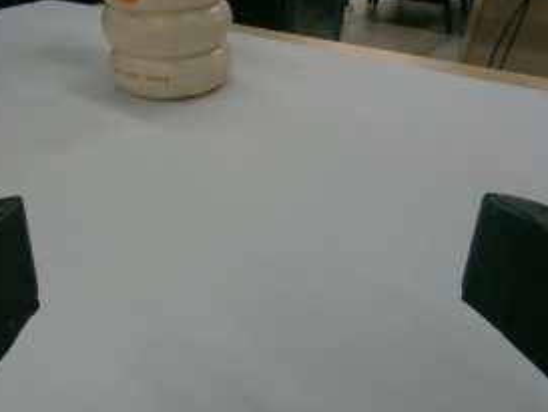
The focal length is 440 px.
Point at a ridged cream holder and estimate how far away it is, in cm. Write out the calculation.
Pixel: (167, 21)
Endpoints: (107, 38), (223, 38)
Size in pixels = 223 - 107 = 116 px
True size: about 8.8 cm
Depth = focal length * true size / size in pixels = 440 * 8.8 / 116 = 33.4 cm
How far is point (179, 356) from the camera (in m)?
0.16
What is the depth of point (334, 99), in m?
0.34
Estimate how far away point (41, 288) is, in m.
0.19
